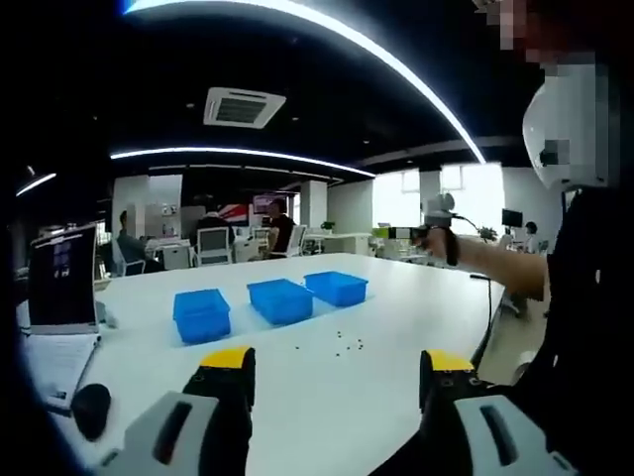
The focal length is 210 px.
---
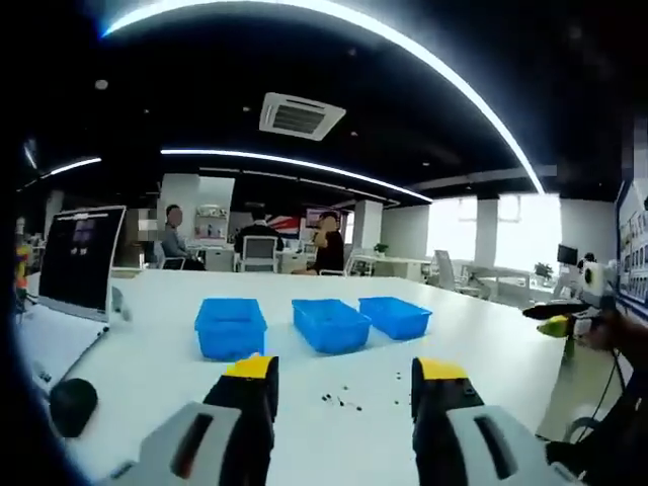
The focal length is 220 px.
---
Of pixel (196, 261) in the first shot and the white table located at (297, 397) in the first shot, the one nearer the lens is the white table located at (297, 397) in the first shot.
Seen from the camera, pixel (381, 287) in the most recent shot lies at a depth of 3 feet.
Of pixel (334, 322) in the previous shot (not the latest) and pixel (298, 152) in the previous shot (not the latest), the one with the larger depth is pixel (298, 152) in the previous shot (not the latest).
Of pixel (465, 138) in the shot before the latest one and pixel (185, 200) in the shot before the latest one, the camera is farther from pixel (185, 200) in the shot before the latest one.
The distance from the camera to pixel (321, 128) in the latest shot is 8 feet.
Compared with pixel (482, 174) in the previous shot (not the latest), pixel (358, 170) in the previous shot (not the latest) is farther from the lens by 4 feet.
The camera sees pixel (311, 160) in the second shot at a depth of 12 feet.
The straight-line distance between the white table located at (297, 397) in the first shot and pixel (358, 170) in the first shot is 17 feet.
